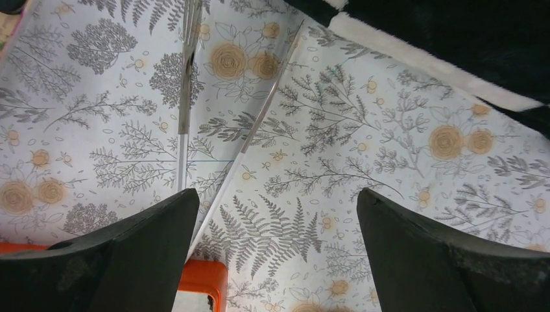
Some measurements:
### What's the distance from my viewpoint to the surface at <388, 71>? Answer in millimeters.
312

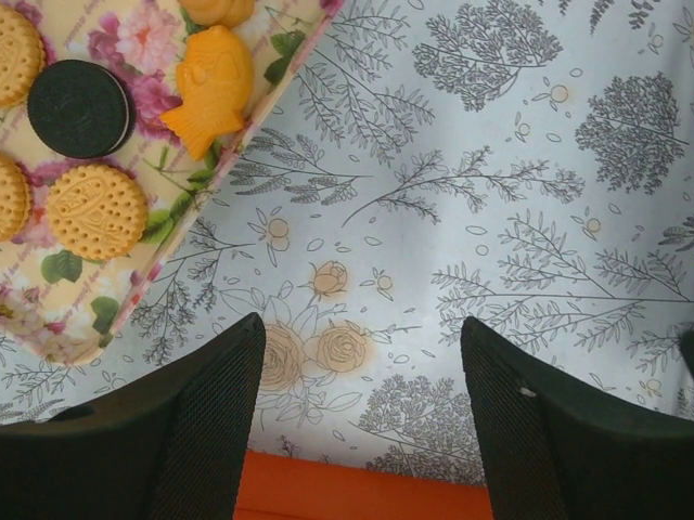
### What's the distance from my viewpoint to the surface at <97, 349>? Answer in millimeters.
243

